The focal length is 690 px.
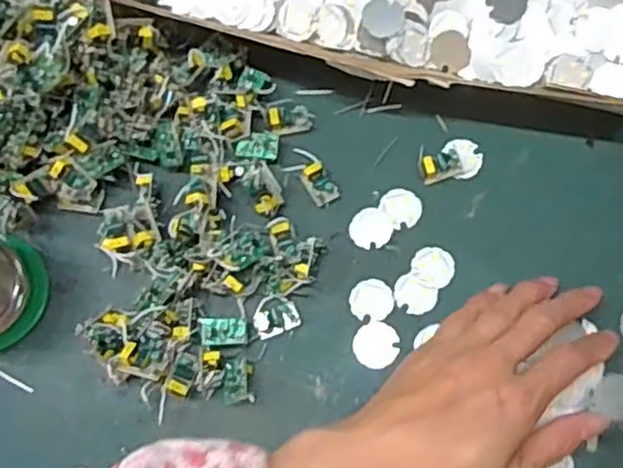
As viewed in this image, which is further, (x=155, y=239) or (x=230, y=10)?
(x=230, y=10)

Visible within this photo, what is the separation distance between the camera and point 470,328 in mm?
344

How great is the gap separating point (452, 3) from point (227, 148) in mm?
158

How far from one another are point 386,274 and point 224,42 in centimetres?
17.4

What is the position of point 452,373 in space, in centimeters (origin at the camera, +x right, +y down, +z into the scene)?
(6.7, 6.6, 32.0)

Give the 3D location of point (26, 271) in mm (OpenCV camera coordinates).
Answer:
(-163, 23, 416)

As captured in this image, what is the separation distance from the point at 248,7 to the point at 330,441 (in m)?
0.28

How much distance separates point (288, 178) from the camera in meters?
0.42

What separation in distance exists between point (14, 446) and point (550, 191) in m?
0.34

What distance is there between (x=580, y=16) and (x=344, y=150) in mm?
161

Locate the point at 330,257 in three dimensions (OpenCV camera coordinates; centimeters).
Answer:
(1.2, 1.4, 40.5)

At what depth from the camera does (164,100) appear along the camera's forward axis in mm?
425

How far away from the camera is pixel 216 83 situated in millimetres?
429

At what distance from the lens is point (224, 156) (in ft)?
1.37

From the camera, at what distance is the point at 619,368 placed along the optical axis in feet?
1.19

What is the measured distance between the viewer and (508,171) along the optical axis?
1.346 feet

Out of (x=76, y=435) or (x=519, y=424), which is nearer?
(x=519, y=424)

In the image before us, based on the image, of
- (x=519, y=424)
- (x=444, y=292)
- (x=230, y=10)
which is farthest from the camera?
(x=230, y=10)

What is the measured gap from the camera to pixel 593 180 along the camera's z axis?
1.320ft

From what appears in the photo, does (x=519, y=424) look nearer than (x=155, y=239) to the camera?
Yes

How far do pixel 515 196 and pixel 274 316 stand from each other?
15.8 cm

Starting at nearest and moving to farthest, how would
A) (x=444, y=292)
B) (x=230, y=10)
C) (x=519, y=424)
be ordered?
(x=519, y=424)
(x=444, y=292)
(x=230, y=10)

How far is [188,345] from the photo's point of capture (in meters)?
0.39
